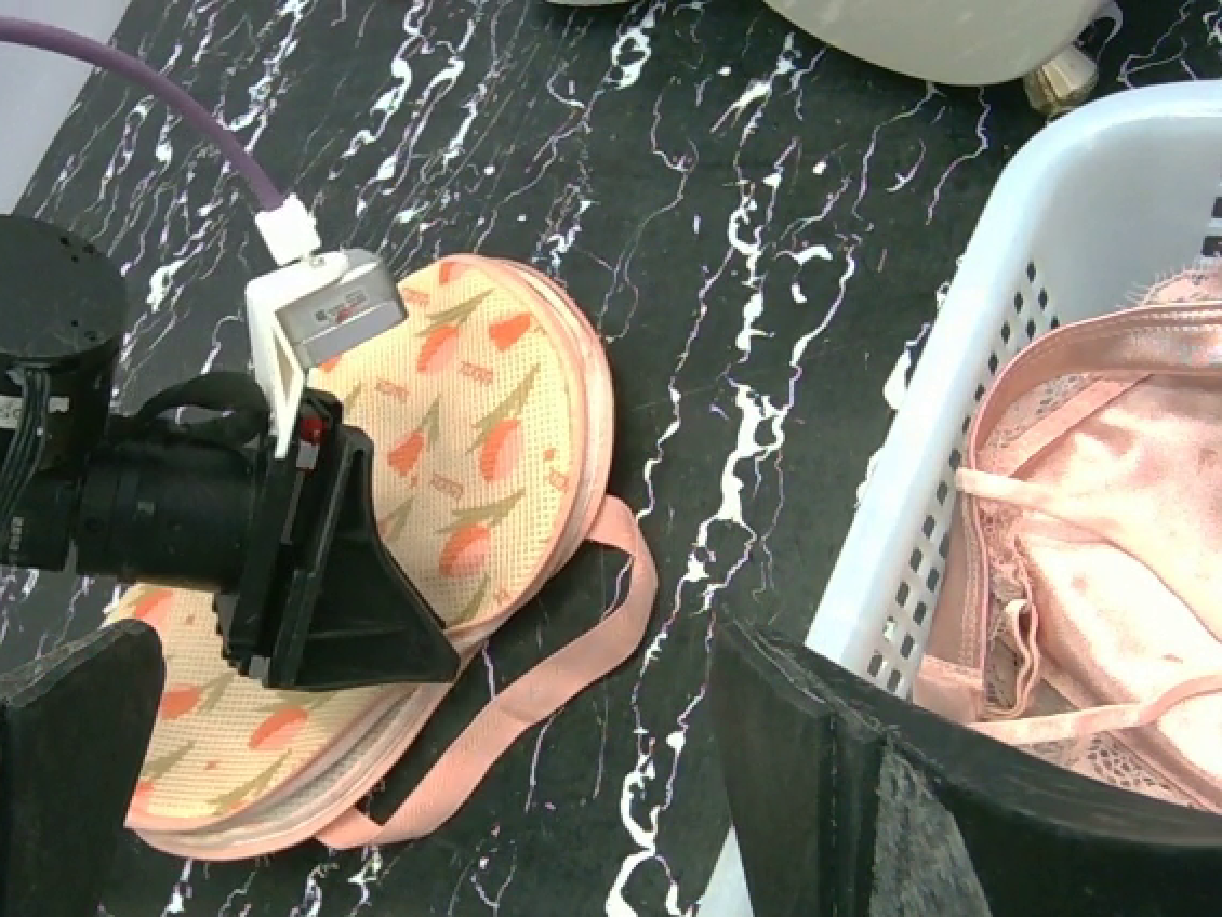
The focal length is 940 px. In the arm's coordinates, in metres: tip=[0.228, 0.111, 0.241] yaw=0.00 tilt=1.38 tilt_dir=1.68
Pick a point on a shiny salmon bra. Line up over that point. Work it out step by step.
Shiny salmon bra: at (1210, 541)
Where the gripper would land: (770, 832)
Gap right in the image ≈ 0.134 m
Gap up in the image ≈ 0.045 m
Image right, in the arm's axes = (cos(yaw), sin(yaw)) = (cos(0.00), sin(0.00)) = (1.000, 0.000)
Image up, in the arm's axes = (-sin(yaw), cos(yaw)) = (0.000, 1.000)
Move = gap right × image right + gap up × image up = 0.134 × (1.000, 0.000) + 0.045 × (0.000, 1.000) = (0.134, 0.045) m
Target = tip + move = (0.228, 0.111) + (0.134, 0.045) = (0.362, 0.156) m
Distance to move = √(0.134² + 0.045²) = 0.141 m
Lined up to begin with (within 0.02 m)? 0.141 ≥ 0.02, so no
